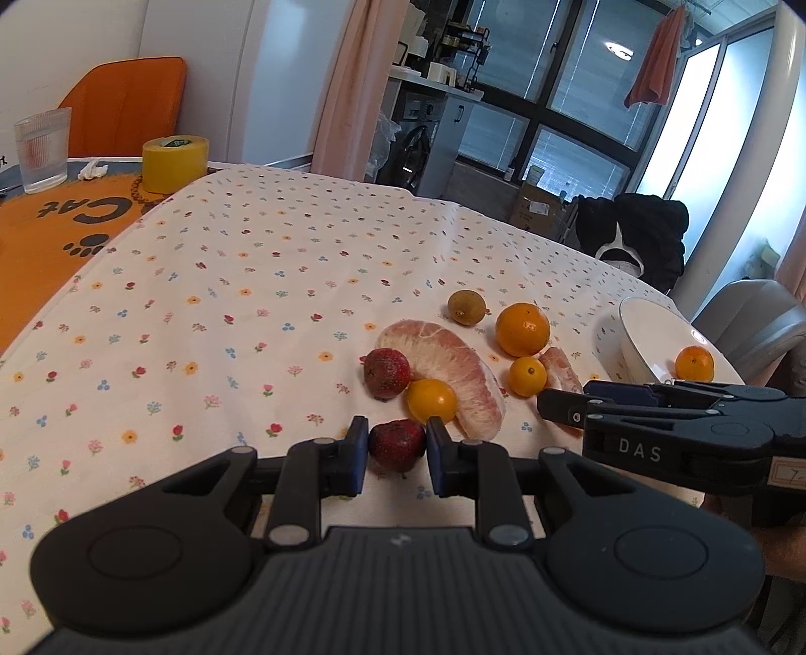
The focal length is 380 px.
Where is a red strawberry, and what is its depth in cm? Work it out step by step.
Pixel: (398, 442)
Edges: (397, 420), (397, 471)
Size in pixels = 471 - 420 = 51 px
Real size ≈ 2.0 cm
Depth = focal length * real size / size in pixels = 380 * 2.0 / 51 = 14.9 cm
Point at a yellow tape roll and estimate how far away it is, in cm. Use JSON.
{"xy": [175, 162], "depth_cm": 31.6}
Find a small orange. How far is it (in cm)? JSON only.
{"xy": [522, 326], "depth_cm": 24.8}
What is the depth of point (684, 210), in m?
1.021
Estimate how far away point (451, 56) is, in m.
2.172
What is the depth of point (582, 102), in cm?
205.0
